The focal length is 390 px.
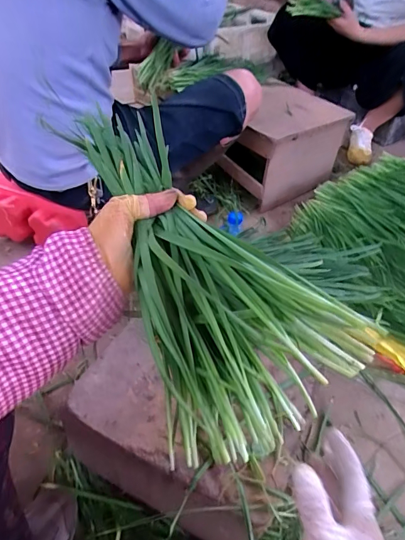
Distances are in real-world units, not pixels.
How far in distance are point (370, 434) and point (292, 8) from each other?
1.272m

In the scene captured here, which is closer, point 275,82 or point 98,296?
point 98,296

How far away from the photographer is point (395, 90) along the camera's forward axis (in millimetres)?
1302

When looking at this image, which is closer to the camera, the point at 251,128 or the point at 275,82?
the point at 251,128

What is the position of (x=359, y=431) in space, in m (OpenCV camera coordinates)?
(0.292, 0.300, 0.720)

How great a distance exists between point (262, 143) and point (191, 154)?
248 millimetres

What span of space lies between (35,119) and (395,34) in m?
1.221

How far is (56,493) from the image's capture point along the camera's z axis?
0.590 m

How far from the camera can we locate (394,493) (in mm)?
646

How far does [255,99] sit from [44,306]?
74.9cm

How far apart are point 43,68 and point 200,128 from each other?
32.8 cm

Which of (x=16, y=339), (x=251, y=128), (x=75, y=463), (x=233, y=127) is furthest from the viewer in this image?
(x=251, y=128)

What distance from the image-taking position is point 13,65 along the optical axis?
66.2 centimetres

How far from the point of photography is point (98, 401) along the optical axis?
0.510m

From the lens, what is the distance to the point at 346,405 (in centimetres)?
75.5

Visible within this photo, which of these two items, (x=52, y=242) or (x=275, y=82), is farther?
(x=275, y=82)

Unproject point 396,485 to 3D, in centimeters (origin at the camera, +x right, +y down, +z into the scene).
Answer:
(32.8, 36.3, 65.6)

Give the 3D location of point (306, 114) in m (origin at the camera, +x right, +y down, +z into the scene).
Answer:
(0.313, -0.466, 1.143)

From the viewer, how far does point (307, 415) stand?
52.7 cm

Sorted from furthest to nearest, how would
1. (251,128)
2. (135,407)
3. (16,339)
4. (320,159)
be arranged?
(320,159) → (251,128) → (135,407) → (16,339)

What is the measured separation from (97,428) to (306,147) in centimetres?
97.2

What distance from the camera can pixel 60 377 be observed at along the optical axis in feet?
2.429

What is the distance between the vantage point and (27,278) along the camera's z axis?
1.004 ft
